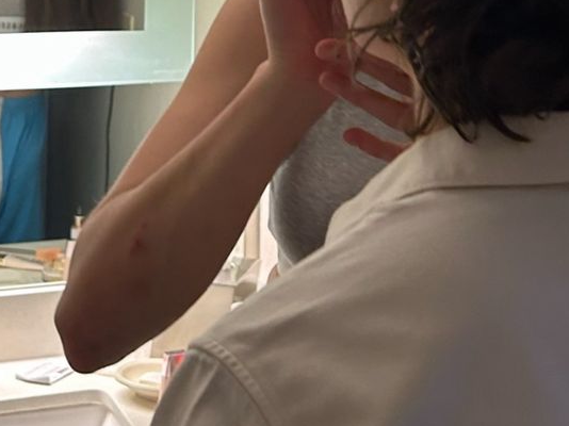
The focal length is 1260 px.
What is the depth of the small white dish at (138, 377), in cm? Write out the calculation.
Opposite edges: (113, 375), (163, 375)
True span: about 7.3 cm
Span in the image = 163 - 113 = 50 px
Depth = focal length * true span / span in the image = 1260 * 7.3 / 50 = 184.0 cm
